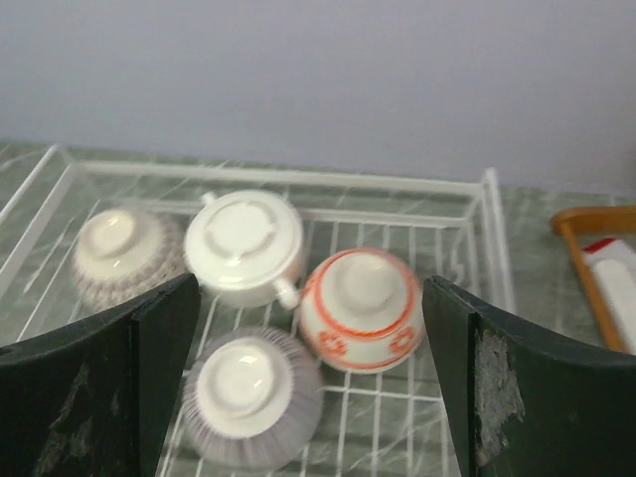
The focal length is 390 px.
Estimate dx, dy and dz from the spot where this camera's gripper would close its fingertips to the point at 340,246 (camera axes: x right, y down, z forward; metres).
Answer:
(0.020, -0.004, 0.300)

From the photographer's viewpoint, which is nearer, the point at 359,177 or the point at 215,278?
the point at 215,278

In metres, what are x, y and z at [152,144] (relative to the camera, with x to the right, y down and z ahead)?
(-0.238, -0.125, 0.536)

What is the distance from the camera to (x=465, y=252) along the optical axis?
1.444 feet

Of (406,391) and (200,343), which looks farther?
(200,343)

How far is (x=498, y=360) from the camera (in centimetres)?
8.4

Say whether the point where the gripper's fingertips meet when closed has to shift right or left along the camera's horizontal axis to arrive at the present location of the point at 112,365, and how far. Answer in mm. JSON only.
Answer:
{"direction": "left", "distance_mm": 45}

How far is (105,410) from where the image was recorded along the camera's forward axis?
0.084 meters

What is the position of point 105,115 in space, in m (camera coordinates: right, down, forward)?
(-0.284, -0.155, 0.501)

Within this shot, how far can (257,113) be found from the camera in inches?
18.19

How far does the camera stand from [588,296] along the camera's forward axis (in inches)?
14.92

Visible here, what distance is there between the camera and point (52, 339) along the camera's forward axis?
84 millimetres

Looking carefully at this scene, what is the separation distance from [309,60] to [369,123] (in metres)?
0.101

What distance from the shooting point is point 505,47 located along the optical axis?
1.133 feet

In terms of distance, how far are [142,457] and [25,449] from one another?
4.3cm

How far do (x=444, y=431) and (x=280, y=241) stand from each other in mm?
220

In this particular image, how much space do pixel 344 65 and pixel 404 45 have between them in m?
0.062

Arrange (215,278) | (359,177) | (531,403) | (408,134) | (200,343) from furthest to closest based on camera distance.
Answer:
(408,134) → (200,343) → (359,177) → (215,278) → (531,403)

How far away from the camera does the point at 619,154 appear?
42.4 cm

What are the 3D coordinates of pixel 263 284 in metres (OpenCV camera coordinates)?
(-0.052, 0.042, 0.332)

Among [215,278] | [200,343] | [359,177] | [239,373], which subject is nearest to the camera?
[239,373]

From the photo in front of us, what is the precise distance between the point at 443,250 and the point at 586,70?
218 mm

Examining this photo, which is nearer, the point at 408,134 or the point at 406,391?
the point at 406,391

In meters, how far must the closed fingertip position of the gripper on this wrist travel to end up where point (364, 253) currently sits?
0.185

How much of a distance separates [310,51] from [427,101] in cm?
13.2

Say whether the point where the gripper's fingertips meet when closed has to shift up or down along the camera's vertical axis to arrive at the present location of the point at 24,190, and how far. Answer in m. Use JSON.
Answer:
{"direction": "up", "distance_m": 0.055}

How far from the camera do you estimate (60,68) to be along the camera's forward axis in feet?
1.466
